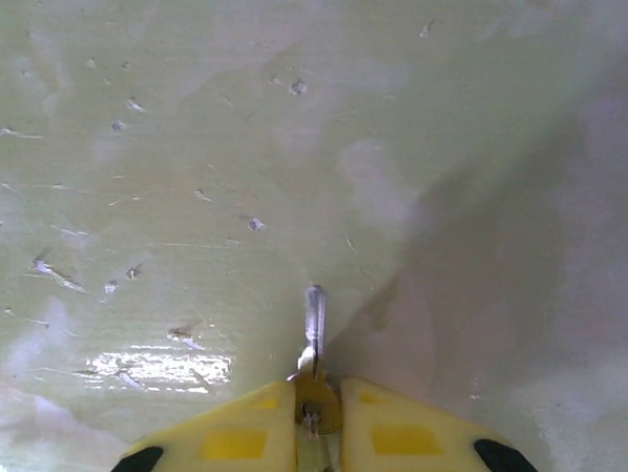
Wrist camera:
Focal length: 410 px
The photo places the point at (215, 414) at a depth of 74 millimeters.
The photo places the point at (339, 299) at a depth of 93 millimeters.
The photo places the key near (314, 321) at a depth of 94 millimeters.
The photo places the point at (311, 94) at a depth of 90 millimeters.
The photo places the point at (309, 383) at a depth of 93 millimeters.
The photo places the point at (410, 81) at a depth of 89 millimeters.
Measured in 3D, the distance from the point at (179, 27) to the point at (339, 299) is 71 millimeters.
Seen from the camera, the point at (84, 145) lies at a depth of 95 millimeters.
